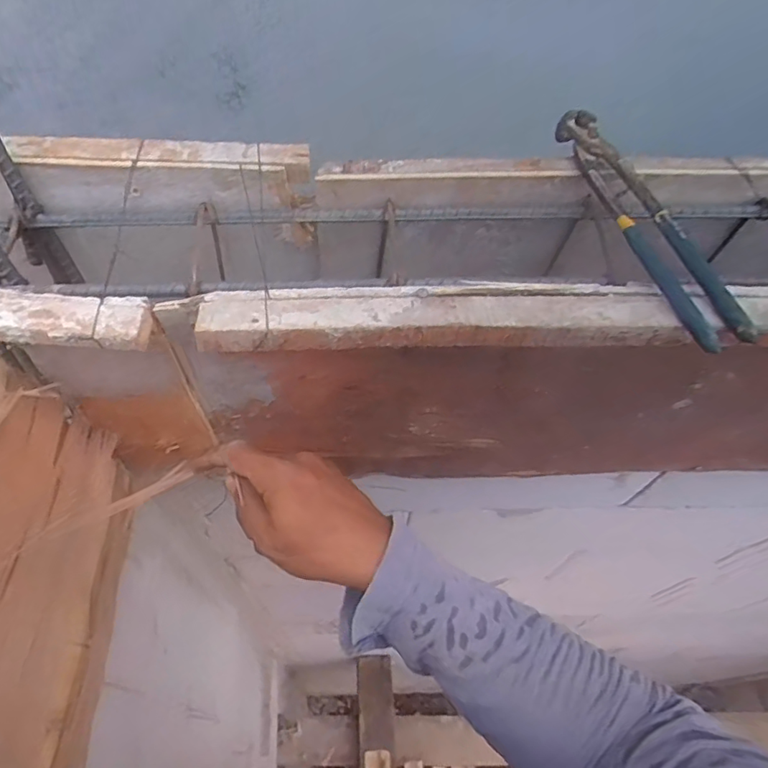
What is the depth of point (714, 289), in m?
0.381
